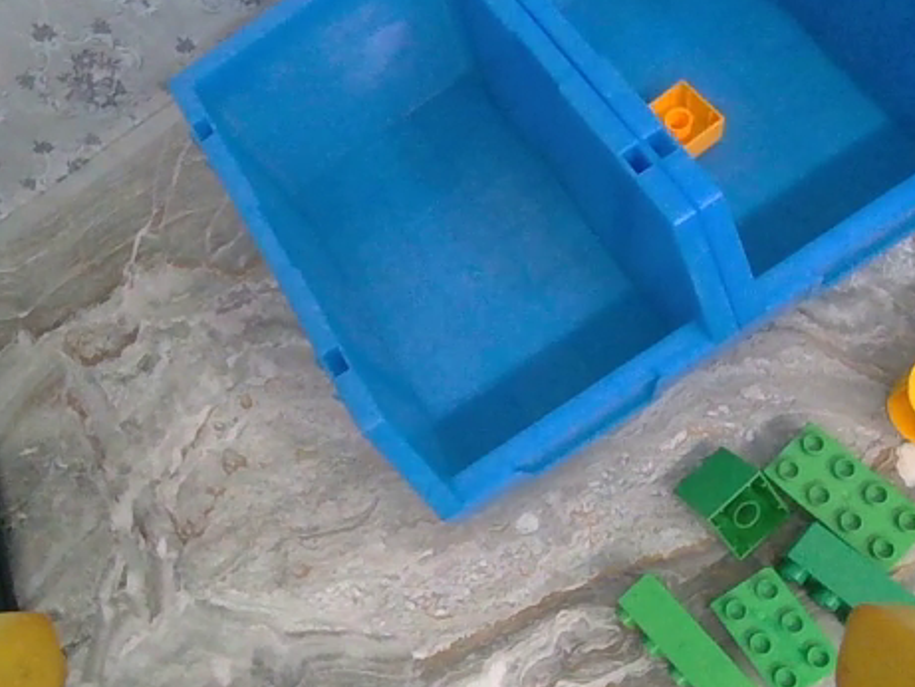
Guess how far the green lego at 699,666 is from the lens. Around 32.2 cm.
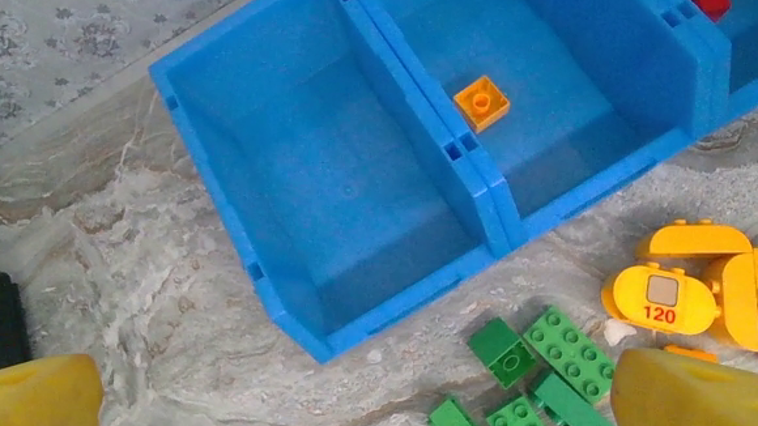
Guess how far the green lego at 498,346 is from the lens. Around 35.8 cm.
